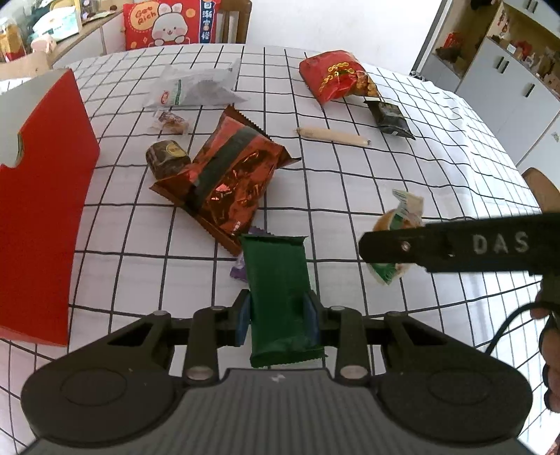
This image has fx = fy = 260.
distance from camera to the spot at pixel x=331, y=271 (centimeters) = 20
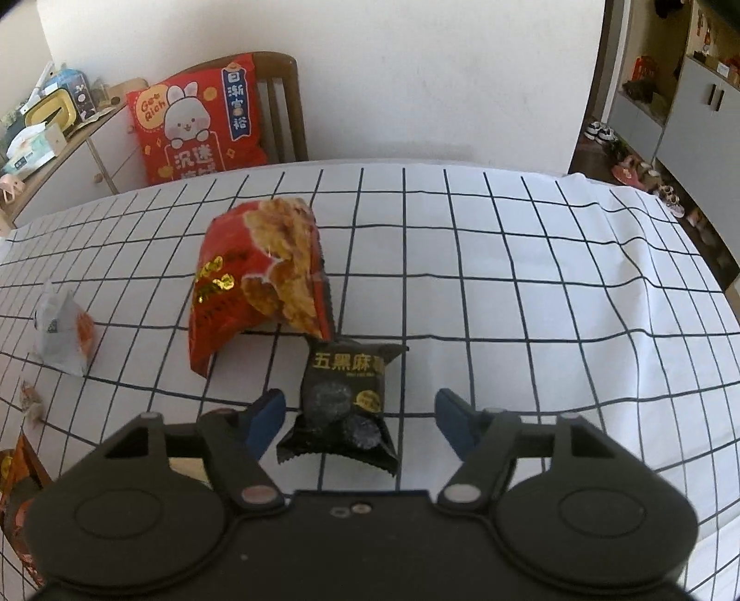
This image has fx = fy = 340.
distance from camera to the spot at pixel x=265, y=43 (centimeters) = 63
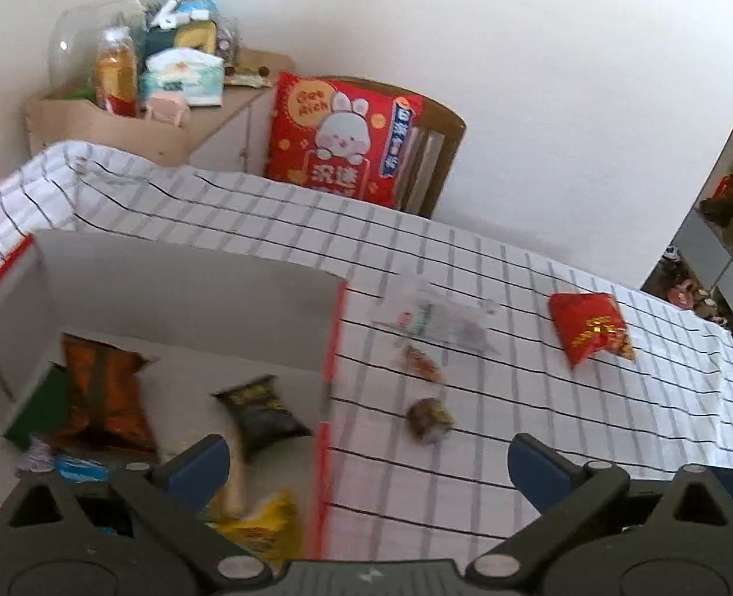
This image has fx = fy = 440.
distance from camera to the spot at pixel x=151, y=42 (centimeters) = 68
